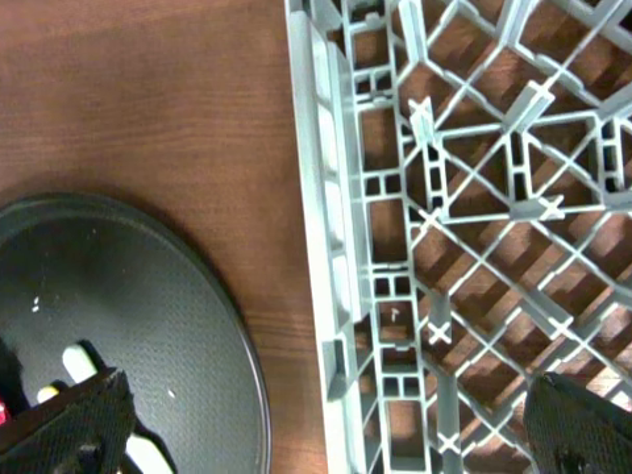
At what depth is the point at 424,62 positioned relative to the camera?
0.269m

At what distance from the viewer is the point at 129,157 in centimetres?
35.9

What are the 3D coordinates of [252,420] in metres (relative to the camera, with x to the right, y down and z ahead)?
(-0.049, 0.142, 0.332)

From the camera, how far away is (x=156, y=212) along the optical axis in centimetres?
35.4

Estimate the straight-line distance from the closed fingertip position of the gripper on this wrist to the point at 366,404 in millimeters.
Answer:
194

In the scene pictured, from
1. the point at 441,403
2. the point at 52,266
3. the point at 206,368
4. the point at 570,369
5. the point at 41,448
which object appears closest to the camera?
the point at 41,448

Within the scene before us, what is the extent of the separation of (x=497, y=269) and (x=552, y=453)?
0.606ft

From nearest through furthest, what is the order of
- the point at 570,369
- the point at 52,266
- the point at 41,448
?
the point at 41,448
the point at 570,369
the point at 52,266

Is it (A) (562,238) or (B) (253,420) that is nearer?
(A) (562,238)

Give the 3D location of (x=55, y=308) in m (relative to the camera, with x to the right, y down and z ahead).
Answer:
(-0.230, 0.064, 0.384)

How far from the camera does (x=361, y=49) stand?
0.950 feet

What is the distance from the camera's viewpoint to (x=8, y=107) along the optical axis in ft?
1.293

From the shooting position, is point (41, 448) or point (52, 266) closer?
point (41, 448)

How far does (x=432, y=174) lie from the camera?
0.275 meters

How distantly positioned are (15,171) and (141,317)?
0.606 ft

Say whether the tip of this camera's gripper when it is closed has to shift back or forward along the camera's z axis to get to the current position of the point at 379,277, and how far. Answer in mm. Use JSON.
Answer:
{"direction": "forward", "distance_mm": 187}

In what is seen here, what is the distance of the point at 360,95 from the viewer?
281 mm

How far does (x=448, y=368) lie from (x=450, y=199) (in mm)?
115

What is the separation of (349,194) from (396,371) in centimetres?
12.3

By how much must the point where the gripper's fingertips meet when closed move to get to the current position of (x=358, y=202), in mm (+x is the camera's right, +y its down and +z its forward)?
(24, -57, 175)

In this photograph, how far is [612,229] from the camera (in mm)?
256

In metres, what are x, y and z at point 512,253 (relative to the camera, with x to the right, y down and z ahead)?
(0.129, 0.011, 0.275)

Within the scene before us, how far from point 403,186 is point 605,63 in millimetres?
142

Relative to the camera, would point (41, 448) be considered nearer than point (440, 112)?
Yes

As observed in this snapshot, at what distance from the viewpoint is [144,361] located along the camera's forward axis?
1.182 ft

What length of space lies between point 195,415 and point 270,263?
0.463 feet

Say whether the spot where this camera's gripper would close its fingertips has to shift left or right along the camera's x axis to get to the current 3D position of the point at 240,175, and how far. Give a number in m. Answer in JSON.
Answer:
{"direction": "left", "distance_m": 0.061}
